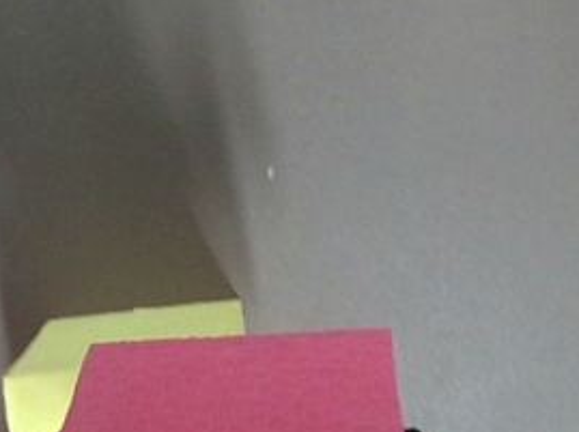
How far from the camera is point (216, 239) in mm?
278

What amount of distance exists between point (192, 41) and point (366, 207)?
8.0 cm

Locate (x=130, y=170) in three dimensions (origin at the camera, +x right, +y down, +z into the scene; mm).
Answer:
(-52, -15, 273)

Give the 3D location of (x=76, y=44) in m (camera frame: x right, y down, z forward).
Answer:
(-0.069, -0.056, 0.265)

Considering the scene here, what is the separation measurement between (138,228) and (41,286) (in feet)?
0.121

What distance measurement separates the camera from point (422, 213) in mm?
282

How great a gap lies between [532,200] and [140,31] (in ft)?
0.470

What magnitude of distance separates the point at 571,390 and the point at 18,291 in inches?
7.57

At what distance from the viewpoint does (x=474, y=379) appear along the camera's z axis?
0.292 meters

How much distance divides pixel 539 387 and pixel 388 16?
0.457ft

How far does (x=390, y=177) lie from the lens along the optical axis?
0.917 ft

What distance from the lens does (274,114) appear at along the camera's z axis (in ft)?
0.898

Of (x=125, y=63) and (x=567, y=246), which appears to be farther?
(x=567, y=246)

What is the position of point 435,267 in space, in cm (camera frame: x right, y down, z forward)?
(5.0, 1.7, 28.5)

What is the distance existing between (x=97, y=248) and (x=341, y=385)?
0.479 feet

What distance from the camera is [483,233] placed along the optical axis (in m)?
0.285

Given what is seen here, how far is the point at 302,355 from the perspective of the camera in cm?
15.9

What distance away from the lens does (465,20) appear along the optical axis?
0.274 meters

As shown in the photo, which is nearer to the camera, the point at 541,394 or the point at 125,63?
the point at 125,63

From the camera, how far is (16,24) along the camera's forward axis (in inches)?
10.36
